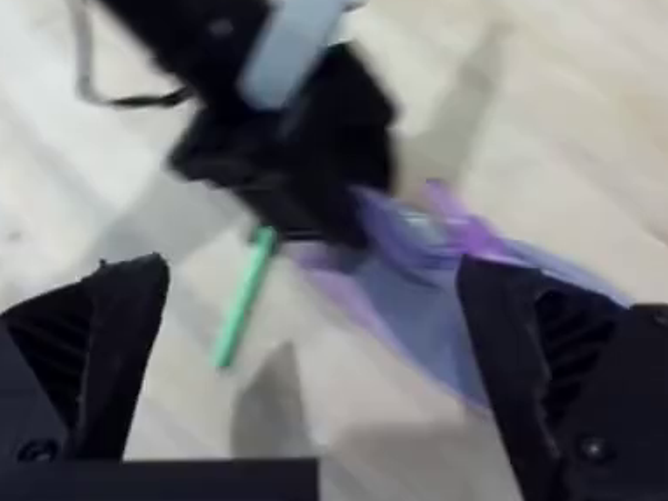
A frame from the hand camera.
Query: Estimate depth: the point at (162, 197). Answer in a sentence.
Result: The depth is 442 millimeters.
Query: Camera distance of the point at (162, 135)? Tell me briefly.
Result: Approximately 453 millimeters.
Query: How far off is the point at (144, 197) from whoever took this picture? Answer in a sentence.
Result: It's roughly 443 millimeters from the lens.
Query: In this picture, how far from the camera is the point at (518, 221)? Answer in a sentence.
Result: It's 421 millimeters away.
